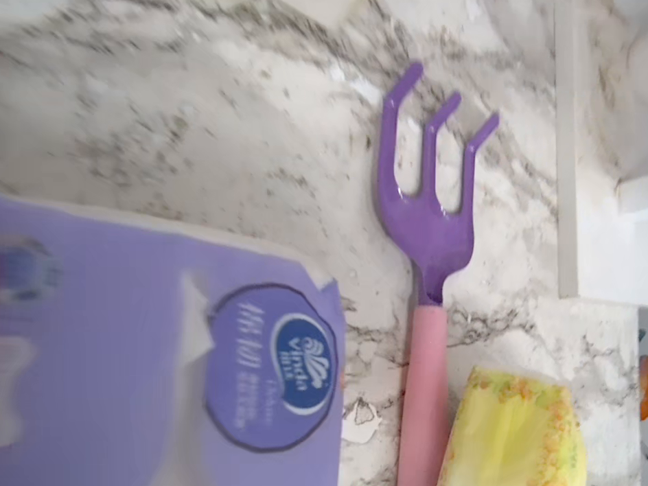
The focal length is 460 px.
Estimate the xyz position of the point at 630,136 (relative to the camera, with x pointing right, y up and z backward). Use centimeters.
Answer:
(26.0, 8.5, -36.1)

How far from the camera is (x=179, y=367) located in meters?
0.126

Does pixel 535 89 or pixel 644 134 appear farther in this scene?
pixel 644 134

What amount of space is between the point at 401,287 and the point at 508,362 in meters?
0.096

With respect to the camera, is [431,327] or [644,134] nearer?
[431,327]

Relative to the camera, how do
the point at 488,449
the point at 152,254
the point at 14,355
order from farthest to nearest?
the point at 488,449 > the point at 152,254 > the point at 14,355

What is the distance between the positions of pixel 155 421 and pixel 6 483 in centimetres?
2.9

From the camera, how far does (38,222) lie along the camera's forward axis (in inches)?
4.91

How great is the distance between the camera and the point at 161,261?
13.4cm

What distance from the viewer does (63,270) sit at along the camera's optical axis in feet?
0.402

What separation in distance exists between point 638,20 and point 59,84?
1.380 ft

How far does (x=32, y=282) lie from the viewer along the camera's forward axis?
4.66 inches

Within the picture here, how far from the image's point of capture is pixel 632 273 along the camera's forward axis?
34.0cm

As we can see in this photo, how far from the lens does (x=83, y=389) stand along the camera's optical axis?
11.6 centimetres

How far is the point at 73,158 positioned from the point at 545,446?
0.194 meters

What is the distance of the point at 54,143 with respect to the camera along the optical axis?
183mm

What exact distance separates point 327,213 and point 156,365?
0.121 m

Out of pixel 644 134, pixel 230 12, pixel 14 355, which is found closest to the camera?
pixel 14 355

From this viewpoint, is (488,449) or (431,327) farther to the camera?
(431,327)

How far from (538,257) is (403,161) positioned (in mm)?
126

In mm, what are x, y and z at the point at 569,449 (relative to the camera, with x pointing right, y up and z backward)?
(93, -73, -153)

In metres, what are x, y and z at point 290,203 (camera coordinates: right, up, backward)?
(-0.012, 0.015, -0.220)

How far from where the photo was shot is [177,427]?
123 millimetres
